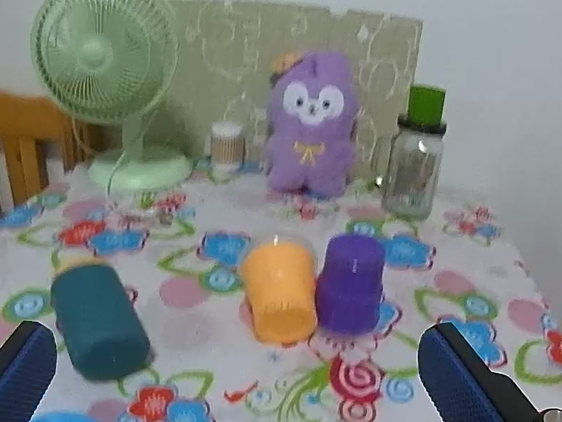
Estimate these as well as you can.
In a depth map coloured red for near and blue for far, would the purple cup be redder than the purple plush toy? yes
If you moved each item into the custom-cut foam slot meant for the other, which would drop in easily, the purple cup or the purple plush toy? the purple cup
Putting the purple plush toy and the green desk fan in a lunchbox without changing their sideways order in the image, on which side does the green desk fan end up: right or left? left
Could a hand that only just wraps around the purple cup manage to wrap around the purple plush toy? no
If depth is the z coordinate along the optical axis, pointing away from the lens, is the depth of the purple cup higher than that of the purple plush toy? no
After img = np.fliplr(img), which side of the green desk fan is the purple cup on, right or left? left
